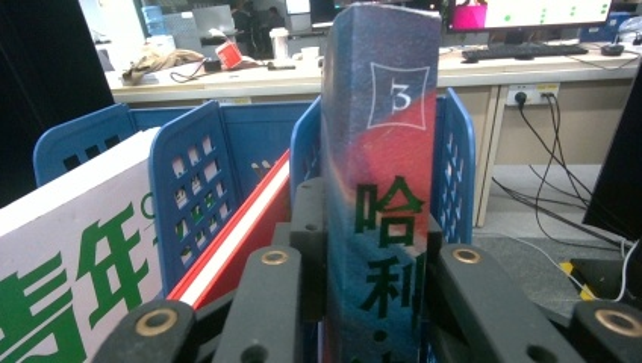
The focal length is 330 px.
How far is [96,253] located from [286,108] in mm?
148

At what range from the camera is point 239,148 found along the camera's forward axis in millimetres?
263

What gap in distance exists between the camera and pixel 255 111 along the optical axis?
0.808ft

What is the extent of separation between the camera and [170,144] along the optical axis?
0.639 ft

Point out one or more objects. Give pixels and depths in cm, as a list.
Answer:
- dark blue-and-red book [383,188]: 6.8 cm

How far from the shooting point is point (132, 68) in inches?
58.15

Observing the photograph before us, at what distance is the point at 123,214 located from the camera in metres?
0.167

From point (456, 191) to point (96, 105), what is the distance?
1.372m

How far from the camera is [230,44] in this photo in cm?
161.6

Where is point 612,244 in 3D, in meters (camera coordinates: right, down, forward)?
(1.223, 0.256, 1.365)

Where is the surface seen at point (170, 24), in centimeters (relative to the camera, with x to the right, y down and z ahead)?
(-166.7, -176.2, 363.1)

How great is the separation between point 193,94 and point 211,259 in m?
1.466

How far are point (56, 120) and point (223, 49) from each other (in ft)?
2.578

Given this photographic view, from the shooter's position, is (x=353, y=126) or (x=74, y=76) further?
(x=74, y=76)

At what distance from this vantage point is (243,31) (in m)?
4.331

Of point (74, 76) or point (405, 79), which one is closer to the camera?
point (405, 79)

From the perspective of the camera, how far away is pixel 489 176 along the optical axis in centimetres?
140.7

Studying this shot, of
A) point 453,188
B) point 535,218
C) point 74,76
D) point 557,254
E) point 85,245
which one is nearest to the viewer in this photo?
point 85,245
